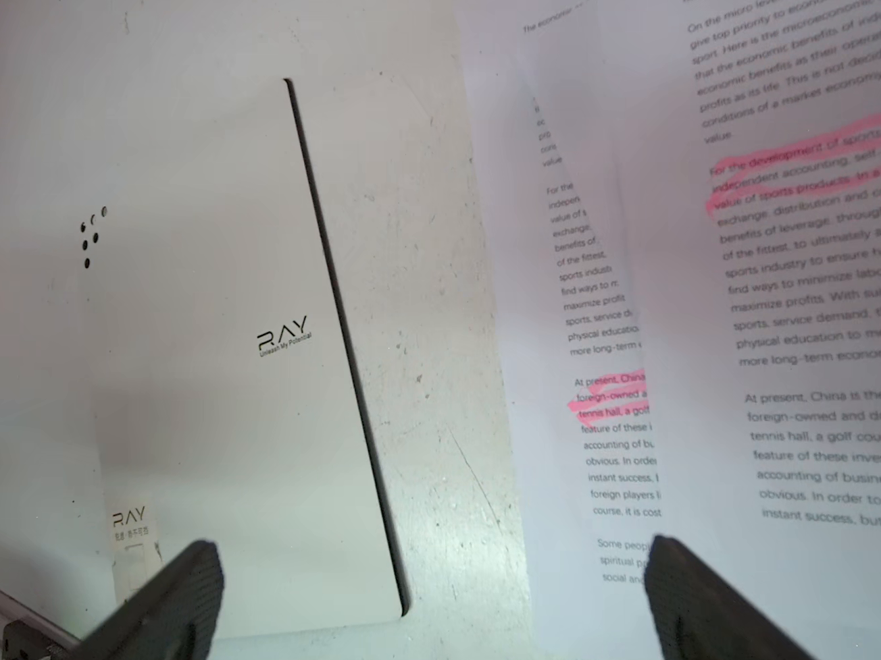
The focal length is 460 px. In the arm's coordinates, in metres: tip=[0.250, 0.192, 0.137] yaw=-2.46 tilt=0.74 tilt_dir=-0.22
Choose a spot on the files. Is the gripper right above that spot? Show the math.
Files: pixel (856, 324)
Where the gripper would land: (565, 447)
Offset right in the image ≈ 0.102 m
Offset up in the image ≈ 0.050 m
Image right, in the arm's axes = (cos(yaw), sin(yaw)) = (cos(-2.46), sin(-2.46)) = (-0.777, -0.630)
Image up, in the arm's axes = (-sin(yaw), cos(yaw)) = (0.630, -0.777)
Move = offset right × image right + offset up × image up = 0.102 × (-0.777, -0.630) + 0.050 × (0.630, -0.777) = (-0.048, -0.103) m
Goal = tip + move = (0.250, 0.192) + (-0.048, -0.103) = (0.202, 0.089) m
Distance to move = √((-0.048)² + (-0.103)²) = 0.114 m
Lined up (within 0.02 m)? 0.114 ≥ 0.02, so no
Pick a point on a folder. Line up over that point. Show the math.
Folder: pixel (197, 296)
Where the gripper would land: (565, 447)
Offset right in the image ≈ -0.258 m
Offset up in the image ≈ 0.078 m
Image right, in the arm's axes = (cos(yaw), sin(yaw)) = (cos(-2.46), sin(-2.46)) = (-0.777, -0.630)
Image up, in the arm's axes = (-sin(yaw), cos(yaw)) = (0.630, -0.777)
Move = offset right × image right + offset up × image up = -0.258 × (-0.777, -0.630) + 0.078 × (0.630, -0.777) = (0.250, 0.102) m
Goal = tip + move = (0.250, 0.192) + (0.250, 0.102) = (0.500, 0.294) m
Distance to move = √(0.250² + 0.102²) = 0.270 m
Lined up before moving (within 0.02 m)? 0.270 ≥ 0.02, so no
